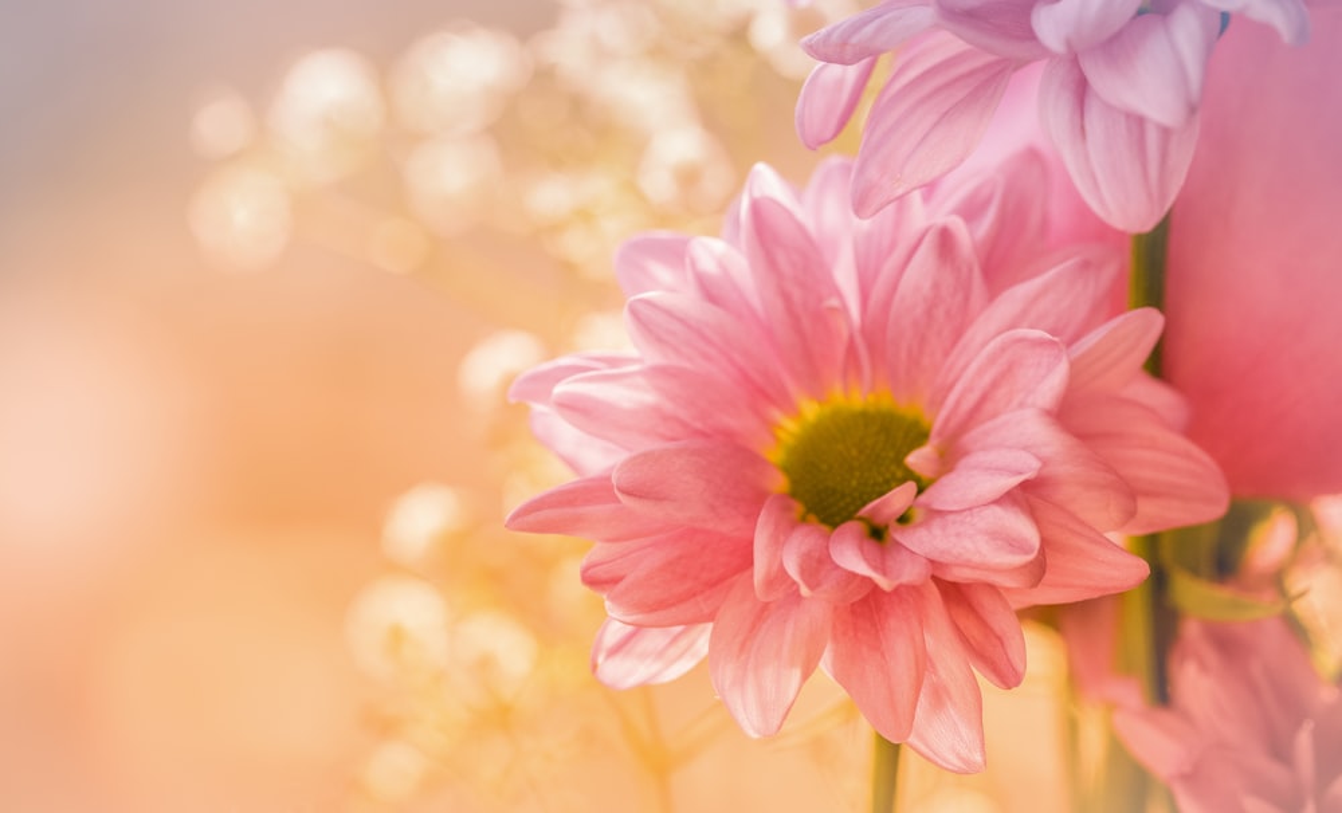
The 3D distance between the curled petal at [926, 118] and the pale pink petal at [795, 293] comes to 0.02 metres.
Seen from the camera, the green stem at [1150, 277] lies at a depth of 0.16 metres.
Measured in 3D, the distance from the green stem at [1150, 277] to the yellow green flower center at [847, 455] is 0.03 metres.
The yellow green flower center at [847, 455] is at a depth of 0.17 metres.
The z-distance from the camera to the curled petal at [926, 118] is 0.15 metres.
In this image, the depth of point [1180, 306] is roughly 0.17 metres.
Along the camera's viewing axis, the pale pink petal at [795, 293] is 0.16 metres out.
The range from the camera to point [648, 607] is 0.15 metres.
